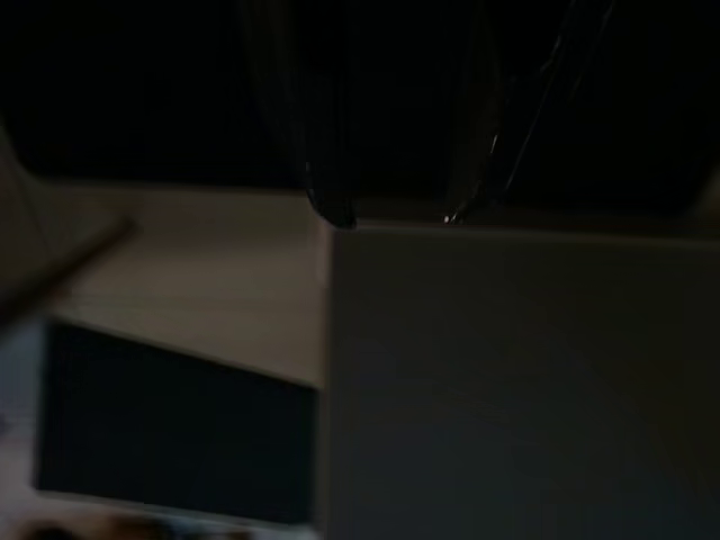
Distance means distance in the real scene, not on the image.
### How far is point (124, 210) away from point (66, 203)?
0.109 m

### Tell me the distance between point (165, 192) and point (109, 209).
0.121 m

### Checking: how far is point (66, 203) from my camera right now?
0.862 m

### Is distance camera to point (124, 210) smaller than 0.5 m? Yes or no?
no

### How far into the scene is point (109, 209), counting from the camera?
0.867 m

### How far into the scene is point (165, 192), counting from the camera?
0.851 m

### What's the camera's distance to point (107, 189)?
0.848 m

